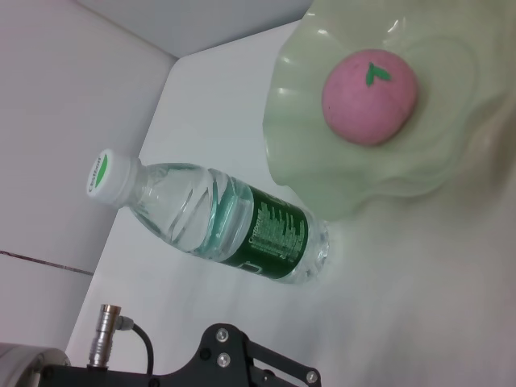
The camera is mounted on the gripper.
**Question:** What's your best estimate of how long the bottle at (x=235, y=230) is?
**Answer:** roughly 18 centimetres

**Question:** How wide is the bottle at (x=235, y=230) where the fingers would close on it?
**Answer:** roughly 6 centimetres

**Question:** Would the pink peach at (x=370, y=96) make it through a 9.7 centimetres-wide passage? True or false?
**Answer:** true

**Question:** What's the depth of the bottle at (x=235, y=230) in this frame?
**Answer:** roughly 32 centimetres

**Question:** Give an estimate of the distance between the green fruit plate at (x=322, y=178) and the pink peach at (x=370, y=96).
**Answer:** roughly 7 centimetres

